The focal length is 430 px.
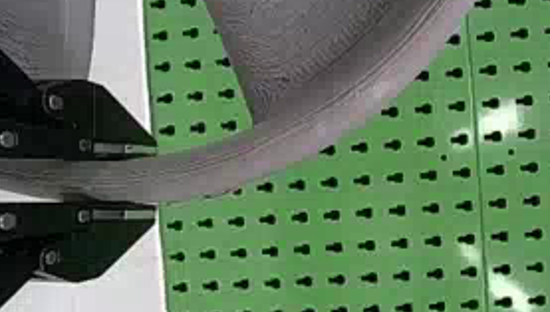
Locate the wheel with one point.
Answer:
(302, 142)

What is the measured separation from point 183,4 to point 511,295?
67.2 centimetres

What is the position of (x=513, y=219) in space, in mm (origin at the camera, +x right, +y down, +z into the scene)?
(355, 94, 595)

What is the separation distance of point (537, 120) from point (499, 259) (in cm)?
21.5

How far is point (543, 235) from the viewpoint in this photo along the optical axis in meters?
0.586

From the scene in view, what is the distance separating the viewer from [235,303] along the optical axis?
67.2 centimetres

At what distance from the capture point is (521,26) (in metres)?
0.603

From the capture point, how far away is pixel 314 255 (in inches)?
25.62

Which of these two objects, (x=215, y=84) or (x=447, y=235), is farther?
(x=215, y=84)

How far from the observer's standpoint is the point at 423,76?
2.079 ft

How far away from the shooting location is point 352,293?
0.637 meters

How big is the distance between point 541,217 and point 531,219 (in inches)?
0.58

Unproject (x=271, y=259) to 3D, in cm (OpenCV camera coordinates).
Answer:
(-0.4, 16.1, 66.4)

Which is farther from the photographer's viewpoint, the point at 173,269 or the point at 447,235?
the point at 173,269

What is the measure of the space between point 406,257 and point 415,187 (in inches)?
4.20

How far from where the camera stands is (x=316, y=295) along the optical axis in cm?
64.8

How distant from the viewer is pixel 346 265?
64.1 centimetres
